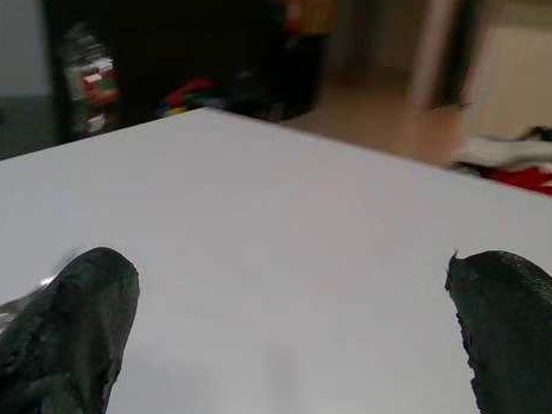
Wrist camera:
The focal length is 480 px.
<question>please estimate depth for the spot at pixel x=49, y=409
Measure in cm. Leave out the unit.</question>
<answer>6.2</answer>
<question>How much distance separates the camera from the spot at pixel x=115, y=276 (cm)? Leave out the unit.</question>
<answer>8.9</answer>
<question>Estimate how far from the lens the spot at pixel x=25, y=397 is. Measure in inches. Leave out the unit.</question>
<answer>2.3</answer>
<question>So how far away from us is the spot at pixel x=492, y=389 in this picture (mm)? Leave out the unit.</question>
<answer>86</answer>
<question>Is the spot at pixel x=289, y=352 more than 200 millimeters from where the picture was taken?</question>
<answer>yes</answer>
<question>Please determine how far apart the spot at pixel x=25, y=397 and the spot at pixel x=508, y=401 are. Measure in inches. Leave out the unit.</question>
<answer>3.0</answer>
